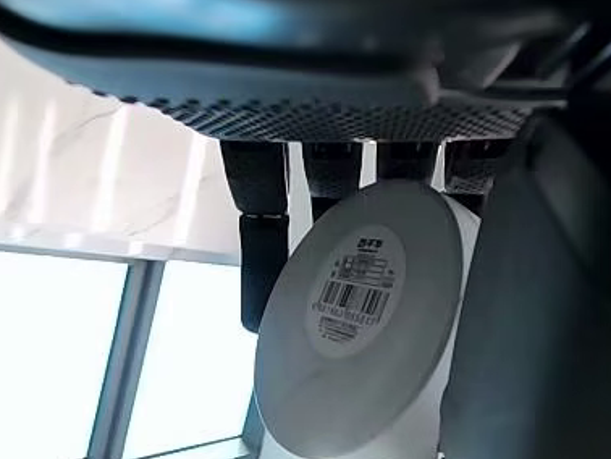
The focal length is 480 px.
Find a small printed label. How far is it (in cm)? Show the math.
Location: (358, 288)
Edge pixels: (325, 355), (387, 230)
Apparent size = sqrt((387 - 325)^2 + (355 - 230)^2) = 140 px
Real size ≈ 3.0 cm
Distance = focal length * real size / apparent size = 480 * 3.0 / 140 = 10.3 cm
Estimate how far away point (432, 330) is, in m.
0.09
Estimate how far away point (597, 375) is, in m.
0.05
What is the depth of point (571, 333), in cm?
4.6
